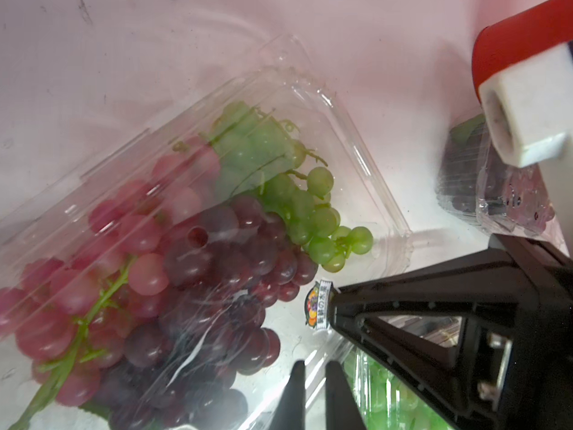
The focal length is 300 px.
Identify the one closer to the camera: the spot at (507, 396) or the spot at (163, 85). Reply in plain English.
Closer: the spot at (507, 396)
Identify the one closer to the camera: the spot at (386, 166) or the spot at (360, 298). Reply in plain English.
Closer: the spot at (360, 298)
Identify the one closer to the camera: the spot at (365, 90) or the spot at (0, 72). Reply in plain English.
Closer: the spot at (0, 72)
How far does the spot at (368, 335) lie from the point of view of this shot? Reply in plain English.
14.5 centimeters or so.
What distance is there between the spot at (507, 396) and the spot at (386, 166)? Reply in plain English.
Roughly 20.4 centimeters.
